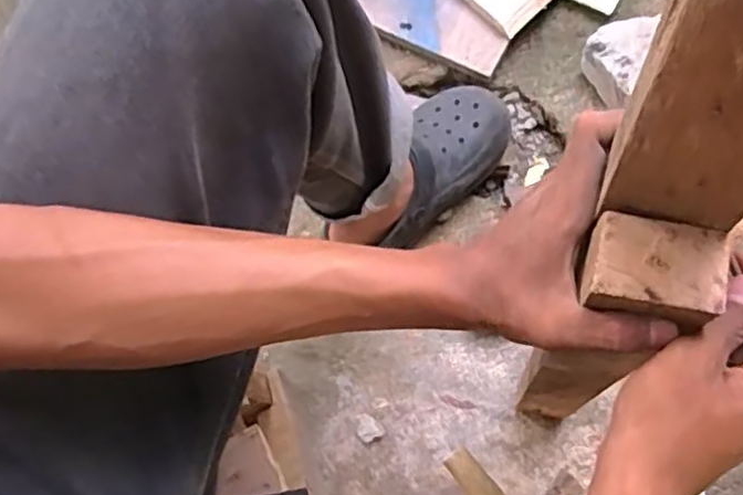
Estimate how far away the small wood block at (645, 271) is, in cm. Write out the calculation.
Endpoints: (584, 254), (727, 288)
Actual size: about 6.7 cm
Size in the image = sqrt((727 - 584)^2 + (288 - 254)^2) = 147 px
Focal length: about 710 px
Distance from the camera = focal length * actual size / size in the image = 710 * 6.7 / 147 = 32.4 cm
